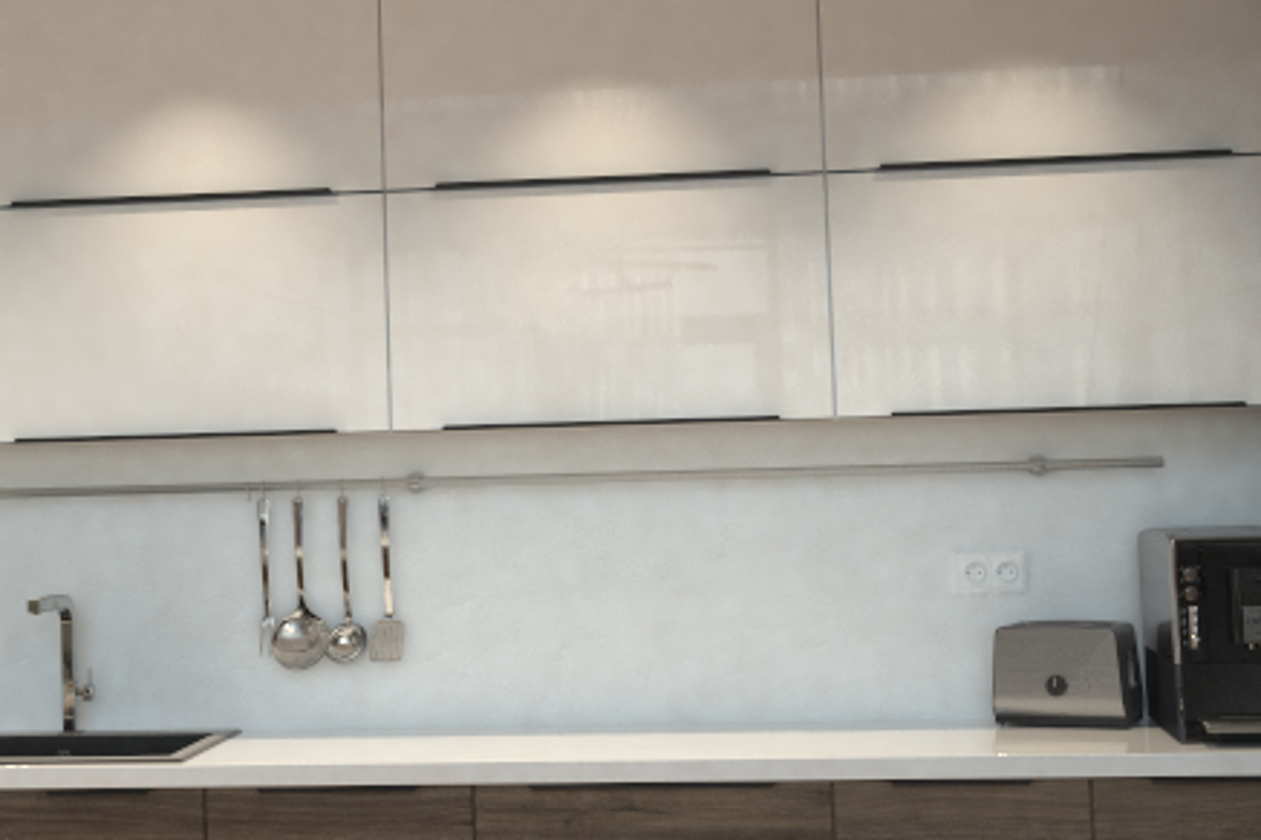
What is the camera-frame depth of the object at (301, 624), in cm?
527.9
